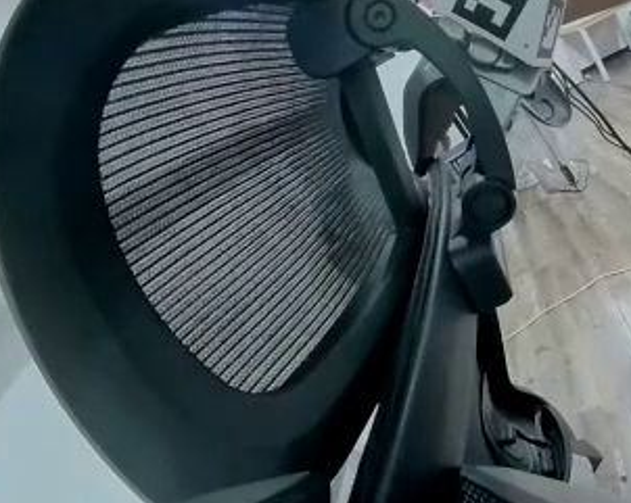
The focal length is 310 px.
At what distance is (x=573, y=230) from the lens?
1.438 meters

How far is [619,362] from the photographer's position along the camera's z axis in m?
0.751

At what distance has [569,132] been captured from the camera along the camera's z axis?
231.7cm

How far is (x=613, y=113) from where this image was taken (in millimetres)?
2020

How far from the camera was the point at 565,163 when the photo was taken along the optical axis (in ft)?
6.570

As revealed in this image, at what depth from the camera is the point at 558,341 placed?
3.350ft

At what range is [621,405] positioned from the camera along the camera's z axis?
2.095 ft

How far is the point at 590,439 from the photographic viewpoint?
64.6cm
